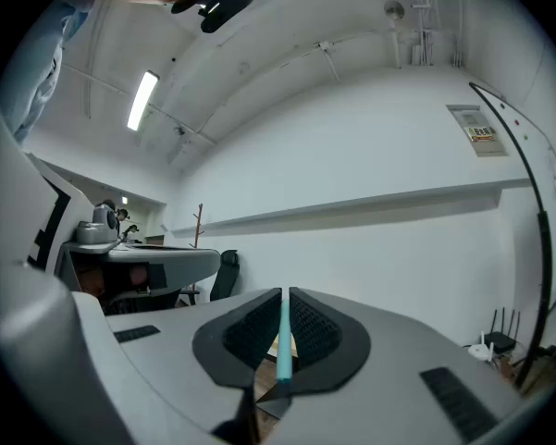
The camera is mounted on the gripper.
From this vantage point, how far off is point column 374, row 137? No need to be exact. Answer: about 0.8 m
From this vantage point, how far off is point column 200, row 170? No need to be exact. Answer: about 2.5 m
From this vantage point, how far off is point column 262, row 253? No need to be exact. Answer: about 1.4 m
